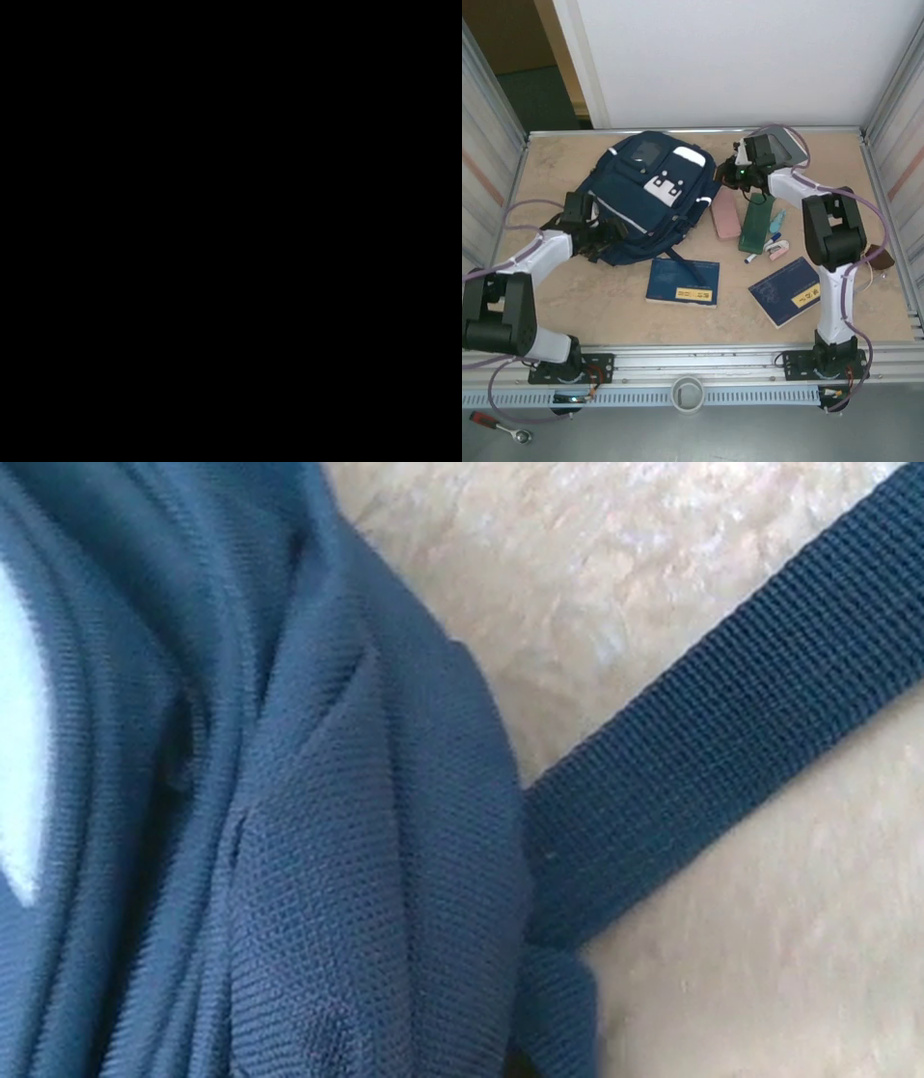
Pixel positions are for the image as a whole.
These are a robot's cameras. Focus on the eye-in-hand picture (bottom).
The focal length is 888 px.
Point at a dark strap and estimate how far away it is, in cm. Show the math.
Position in the image: (823, 688)
Edge pixels: (763, 585), (867, 719)
Size in the image = √((867 − 763)² + (719 − 585)²) = 170 px
Actual size ≈ 2.3 cm
Depth = focal length × actual size / size in the image = 888 × 2.3 / 170 = 12.0 cm
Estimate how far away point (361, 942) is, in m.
0.093
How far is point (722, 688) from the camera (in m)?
0.125
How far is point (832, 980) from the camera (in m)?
0.116
